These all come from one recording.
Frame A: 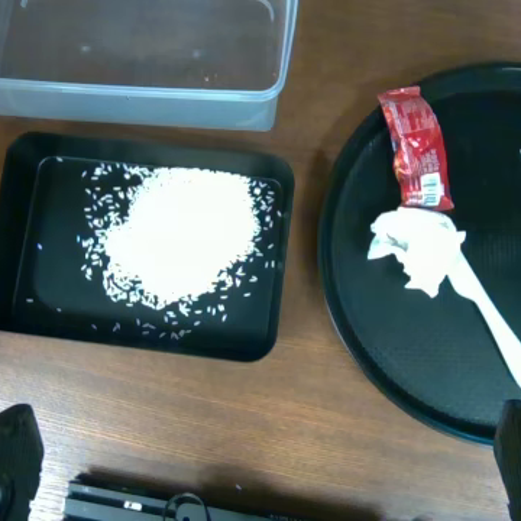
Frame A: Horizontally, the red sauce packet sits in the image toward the right.
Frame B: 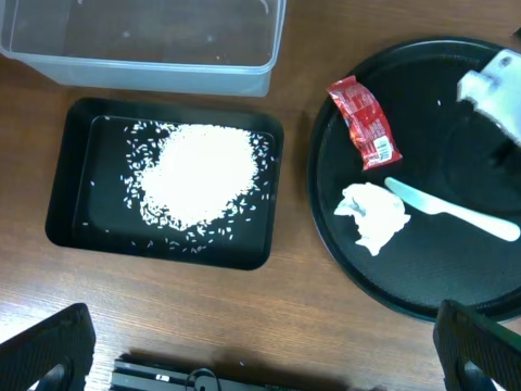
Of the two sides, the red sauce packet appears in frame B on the right.
